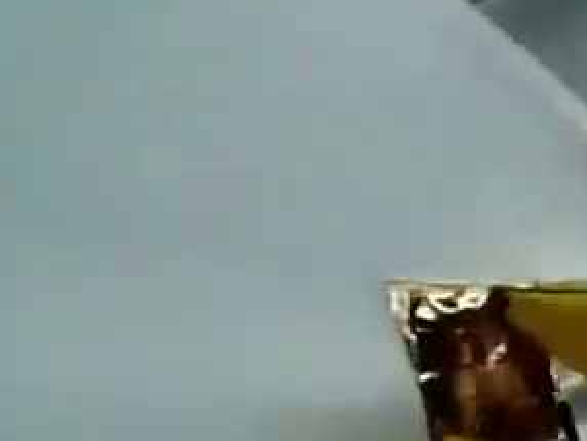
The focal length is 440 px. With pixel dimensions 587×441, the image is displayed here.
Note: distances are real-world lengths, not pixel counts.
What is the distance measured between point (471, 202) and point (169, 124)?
235mm

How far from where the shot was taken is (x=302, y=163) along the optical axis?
24.5 centimetres

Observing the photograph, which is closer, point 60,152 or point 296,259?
point 60,152

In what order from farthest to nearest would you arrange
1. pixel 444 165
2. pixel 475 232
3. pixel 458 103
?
pixel 458 103, pixel 444 165, pixel 475 232

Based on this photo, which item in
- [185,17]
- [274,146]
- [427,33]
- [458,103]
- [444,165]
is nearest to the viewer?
[274,146]

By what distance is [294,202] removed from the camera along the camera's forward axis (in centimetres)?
22.4

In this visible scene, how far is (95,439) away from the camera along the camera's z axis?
0.117 meters

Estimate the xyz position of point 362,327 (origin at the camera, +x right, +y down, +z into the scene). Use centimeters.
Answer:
(3.1, 5.0, 19.7)

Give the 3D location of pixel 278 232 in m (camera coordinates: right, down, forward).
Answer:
(-0.007, 0.006, 0.207)

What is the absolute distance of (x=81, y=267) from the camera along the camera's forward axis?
0.489ft

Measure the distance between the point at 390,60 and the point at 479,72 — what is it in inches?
10.20

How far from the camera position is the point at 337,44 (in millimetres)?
365

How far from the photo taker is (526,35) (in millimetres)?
2546

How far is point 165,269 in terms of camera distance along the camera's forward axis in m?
0.167

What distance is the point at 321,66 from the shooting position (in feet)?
1.068

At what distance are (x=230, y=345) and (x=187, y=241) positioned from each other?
1.86 inches

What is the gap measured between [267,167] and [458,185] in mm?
176

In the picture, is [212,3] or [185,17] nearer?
[185,17]

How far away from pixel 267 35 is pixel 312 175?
0.449 ft

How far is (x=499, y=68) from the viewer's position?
694mm

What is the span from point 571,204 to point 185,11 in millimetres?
499

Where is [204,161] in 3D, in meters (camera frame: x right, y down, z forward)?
(-0.045, -0.029, 0.210)
